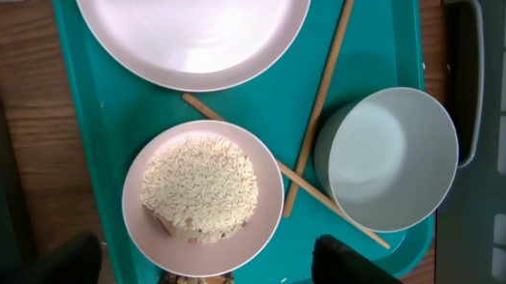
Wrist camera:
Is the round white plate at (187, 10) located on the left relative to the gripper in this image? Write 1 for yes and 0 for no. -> 1
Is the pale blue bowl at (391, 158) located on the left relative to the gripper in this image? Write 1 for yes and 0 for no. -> 0
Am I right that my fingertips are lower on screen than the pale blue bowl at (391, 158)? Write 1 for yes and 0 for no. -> 1.
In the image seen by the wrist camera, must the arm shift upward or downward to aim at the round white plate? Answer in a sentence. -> As shown by the wrist cam, the gripper reaches the round white plate in aim by moving up.
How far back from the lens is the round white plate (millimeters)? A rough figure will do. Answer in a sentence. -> The z-distance from the camera to the round white plate is 254 millimeters.
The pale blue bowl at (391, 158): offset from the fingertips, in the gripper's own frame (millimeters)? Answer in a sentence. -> In the tool frame, the offset from the fingertips to the pale blue bowl at (391, 158) is 176 millimeters right, 79 millimeters down and 189 millimeters forward.
